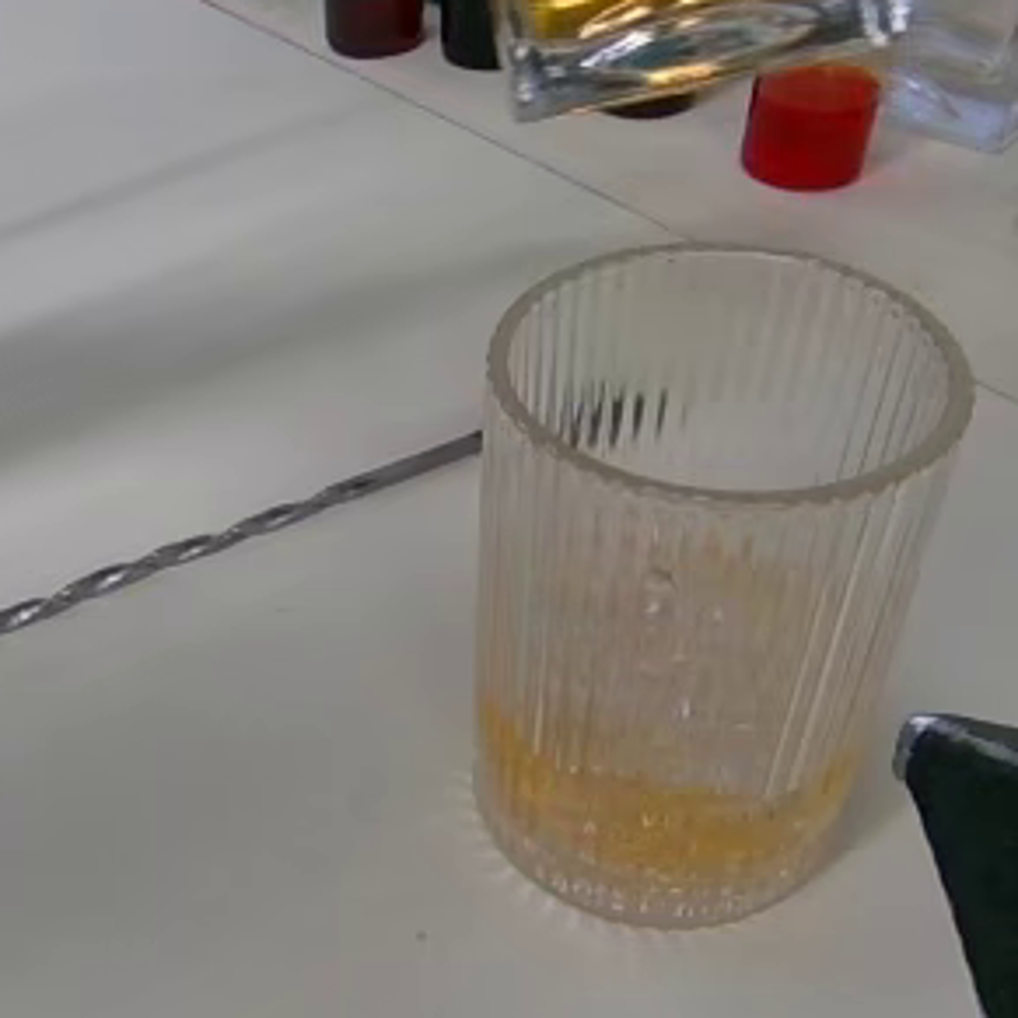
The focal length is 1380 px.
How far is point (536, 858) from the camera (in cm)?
24.4
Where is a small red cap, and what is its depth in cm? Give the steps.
Pixel: (809, 127)
Endpoints: (746, 115), (874, 136)
Apparent size = √((874 − 746)² + (136 − 115)²) = 130 px
Physical size ≈ 3.9 cm
Depth = focal length × physical size ÷ apparent size = 1380 × 3.9 ÷ 130 = 41.4 cm
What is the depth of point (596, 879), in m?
0.236
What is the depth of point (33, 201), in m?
0.444
